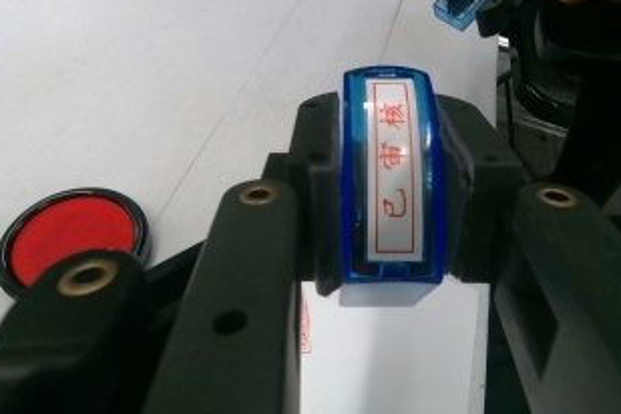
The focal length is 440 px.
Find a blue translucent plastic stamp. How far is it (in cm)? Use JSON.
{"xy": [392, 187], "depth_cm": 9.3}
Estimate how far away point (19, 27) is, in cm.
32.7
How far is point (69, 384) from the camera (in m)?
0.045
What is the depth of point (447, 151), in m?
0.095
